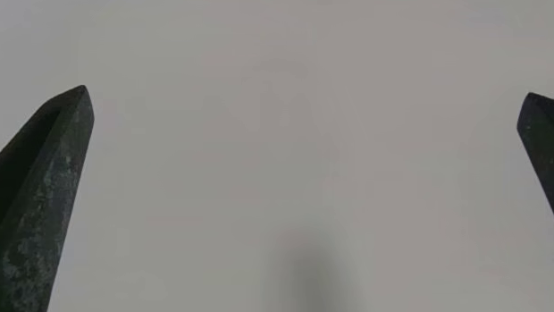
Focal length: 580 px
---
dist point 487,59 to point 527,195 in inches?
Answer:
about 3.2 inches
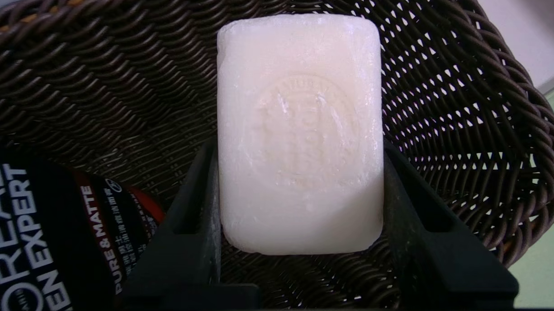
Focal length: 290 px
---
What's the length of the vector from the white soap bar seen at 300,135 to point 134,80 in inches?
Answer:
about 4.7 inches
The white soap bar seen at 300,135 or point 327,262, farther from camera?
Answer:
point 327,262
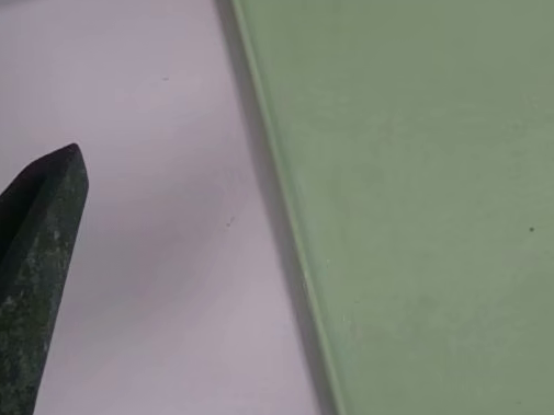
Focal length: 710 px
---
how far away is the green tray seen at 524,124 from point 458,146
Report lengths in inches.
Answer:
about 1.0 inches
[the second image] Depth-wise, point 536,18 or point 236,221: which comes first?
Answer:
point 236,221
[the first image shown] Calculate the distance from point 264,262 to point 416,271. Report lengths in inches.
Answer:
about 2.0 inches
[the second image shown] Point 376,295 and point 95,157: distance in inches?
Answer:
about 7.8 inches
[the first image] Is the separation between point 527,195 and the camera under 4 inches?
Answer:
no
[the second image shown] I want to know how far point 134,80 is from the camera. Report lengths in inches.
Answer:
about 6.7 inches
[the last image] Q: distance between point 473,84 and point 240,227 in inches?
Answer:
about 4.1 inches
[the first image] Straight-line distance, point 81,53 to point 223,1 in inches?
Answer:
about 3.1 inches
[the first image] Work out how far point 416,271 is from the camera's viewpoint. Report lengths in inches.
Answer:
about 7.7 inches
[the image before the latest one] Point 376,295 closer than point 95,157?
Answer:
yes
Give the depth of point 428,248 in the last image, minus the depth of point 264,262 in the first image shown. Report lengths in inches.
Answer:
2.6 inches
